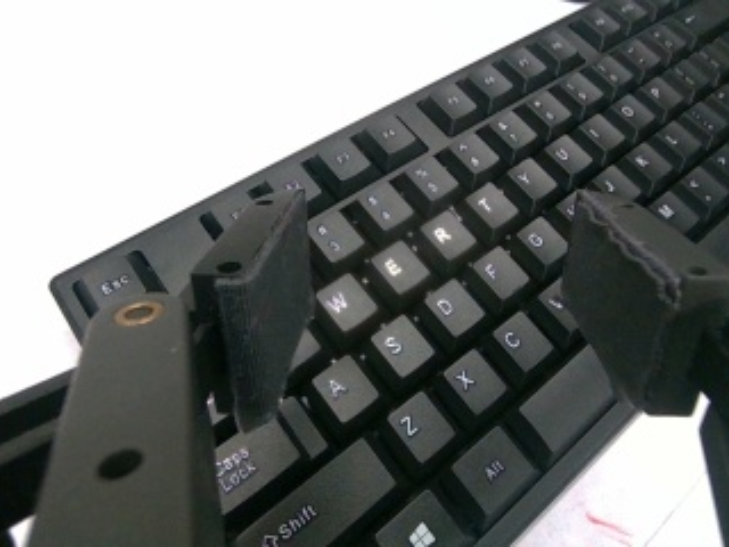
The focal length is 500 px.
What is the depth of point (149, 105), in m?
0.186
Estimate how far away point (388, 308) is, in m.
0.141
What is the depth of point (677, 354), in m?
0.066
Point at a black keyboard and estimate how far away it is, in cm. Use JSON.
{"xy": [695, 108], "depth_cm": 19.0}
